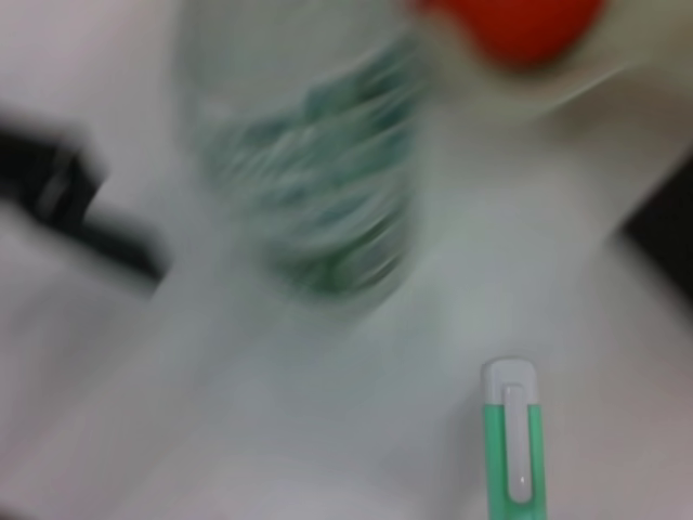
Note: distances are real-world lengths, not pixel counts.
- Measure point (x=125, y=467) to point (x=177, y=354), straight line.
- Straight-line distance, point (x=125, y=467) to point (x=177, y=354): 44 mm.
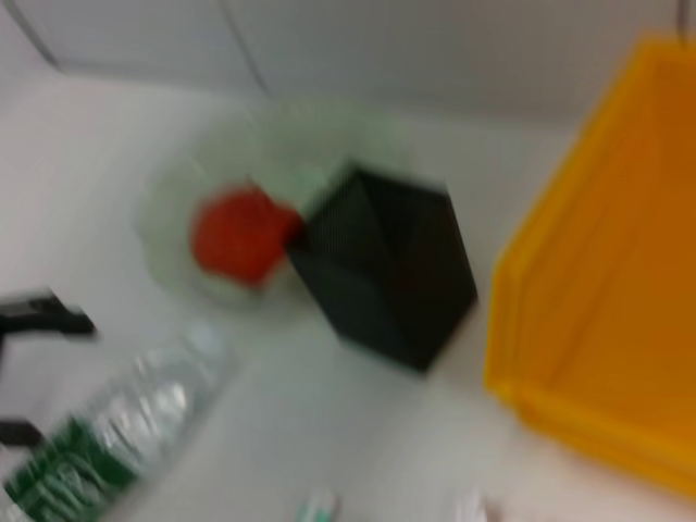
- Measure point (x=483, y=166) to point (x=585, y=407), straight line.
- Straight-line distance, point (x=483, y=166) to point (x=585, y=407): 220 mm.
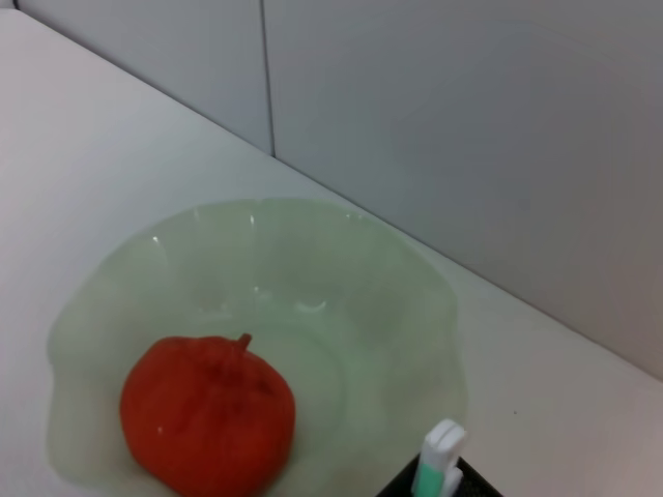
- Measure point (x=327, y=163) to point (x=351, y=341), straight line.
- Straight-line distance, point (x=327, y=163) to point (x=351, y=341): 150 mm.
